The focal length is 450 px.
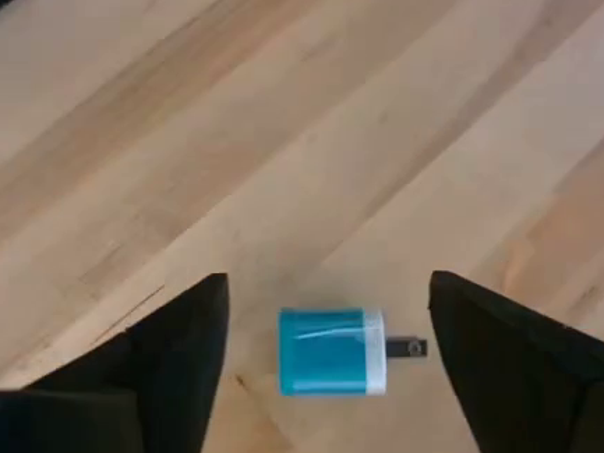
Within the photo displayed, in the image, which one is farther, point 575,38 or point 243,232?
point 575,38

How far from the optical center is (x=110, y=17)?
21.1cm

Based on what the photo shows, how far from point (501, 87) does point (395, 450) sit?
16.2 cm

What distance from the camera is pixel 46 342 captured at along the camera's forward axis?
0.572 ft

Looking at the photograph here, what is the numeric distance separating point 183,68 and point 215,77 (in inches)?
0.61

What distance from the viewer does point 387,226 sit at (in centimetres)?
18.9

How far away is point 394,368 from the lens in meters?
0.176

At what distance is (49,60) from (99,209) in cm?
7.8

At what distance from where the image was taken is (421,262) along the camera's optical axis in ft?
0.610

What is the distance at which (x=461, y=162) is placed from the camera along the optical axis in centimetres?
19.7

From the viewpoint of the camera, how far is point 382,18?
21.5 centimetres

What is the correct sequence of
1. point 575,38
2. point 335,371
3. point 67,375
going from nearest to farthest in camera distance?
1. point 67,375
2. point 335,371
3. point 575,38

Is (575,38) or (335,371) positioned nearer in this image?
(335,371)

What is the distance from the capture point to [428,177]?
19.5 cm

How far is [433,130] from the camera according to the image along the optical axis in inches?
7.90

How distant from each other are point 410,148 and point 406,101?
0.023m

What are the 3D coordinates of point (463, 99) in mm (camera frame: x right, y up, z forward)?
(73, 57, 205)

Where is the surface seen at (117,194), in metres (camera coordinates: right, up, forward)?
(-0.077, 0.013, 0.190)

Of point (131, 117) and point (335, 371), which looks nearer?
point (335, 371)

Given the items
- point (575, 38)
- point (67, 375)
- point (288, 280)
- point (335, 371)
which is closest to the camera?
point (67, 375)

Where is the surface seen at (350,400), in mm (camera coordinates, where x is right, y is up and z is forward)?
(18, -66, 172)

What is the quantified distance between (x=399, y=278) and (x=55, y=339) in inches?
5.40
